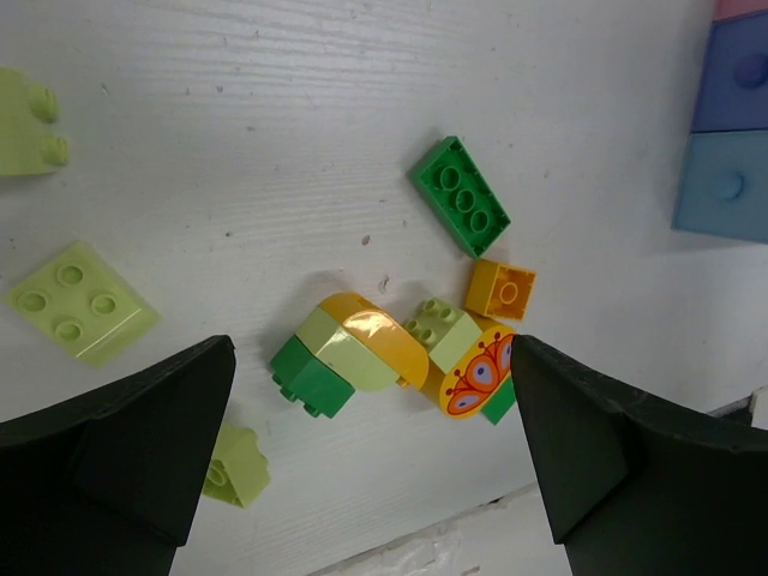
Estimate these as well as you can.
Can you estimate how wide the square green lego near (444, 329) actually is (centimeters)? 3.8cm
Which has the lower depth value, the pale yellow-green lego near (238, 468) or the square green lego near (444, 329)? The pale yellow-green lego is the nearer one.
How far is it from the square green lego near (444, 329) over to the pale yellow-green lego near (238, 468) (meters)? ~0.124m
